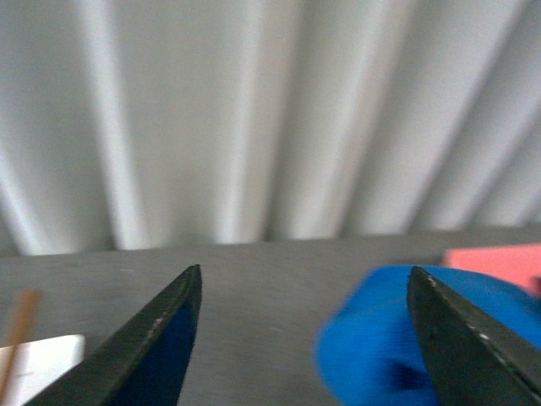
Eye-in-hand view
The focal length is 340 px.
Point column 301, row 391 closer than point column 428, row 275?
Nope.
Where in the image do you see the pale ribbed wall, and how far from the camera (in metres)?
column 271, row 110, 0.464 m
